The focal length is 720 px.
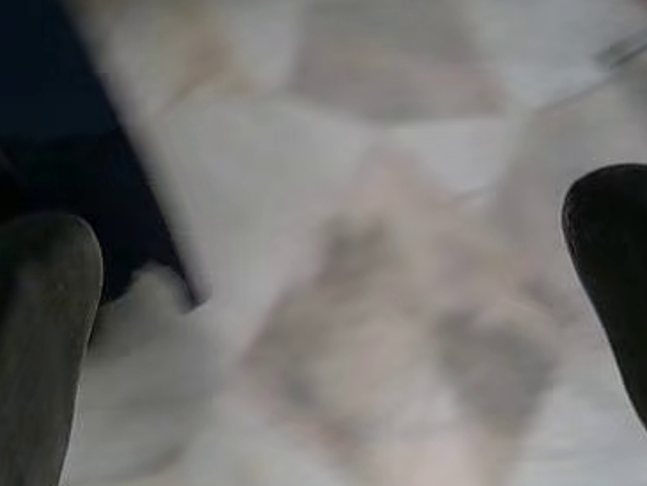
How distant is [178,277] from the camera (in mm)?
688

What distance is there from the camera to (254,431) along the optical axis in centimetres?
76.3

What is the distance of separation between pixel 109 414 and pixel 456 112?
56.3 centimetres

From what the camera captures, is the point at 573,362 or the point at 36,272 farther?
the point at 573,362

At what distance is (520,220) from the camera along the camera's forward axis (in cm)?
84.0

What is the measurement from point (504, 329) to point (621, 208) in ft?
2.35

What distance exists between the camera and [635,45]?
2.857ft

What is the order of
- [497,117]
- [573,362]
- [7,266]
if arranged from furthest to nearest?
[497,117]
[573,362]
[7,266]

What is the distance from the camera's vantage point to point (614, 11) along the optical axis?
97.8cm

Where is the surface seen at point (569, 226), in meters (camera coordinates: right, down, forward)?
(0.035, -0.002, 0.106)

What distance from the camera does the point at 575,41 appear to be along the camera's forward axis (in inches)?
37.80

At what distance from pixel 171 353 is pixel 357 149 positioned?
346 millimetres

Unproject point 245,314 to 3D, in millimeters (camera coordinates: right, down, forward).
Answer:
(-91, 84, 827)

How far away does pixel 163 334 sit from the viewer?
828 millimetres

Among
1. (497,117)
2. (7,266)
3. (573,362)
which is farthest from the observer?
(497,117)

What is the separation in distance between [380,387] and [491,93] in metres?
0.41

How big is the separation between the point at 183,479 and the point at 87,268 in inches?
28.06

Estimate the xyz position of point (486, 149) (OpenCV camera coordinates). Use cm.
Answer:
(19.8, -11.3, 89.2)

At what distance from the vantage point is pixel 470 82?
949mm

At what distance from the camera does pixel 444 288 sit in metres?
0.81

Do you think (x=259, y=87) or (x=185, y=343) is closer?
(x=185, y=343)

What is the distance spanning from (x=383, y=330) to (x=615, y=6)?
0.55 m
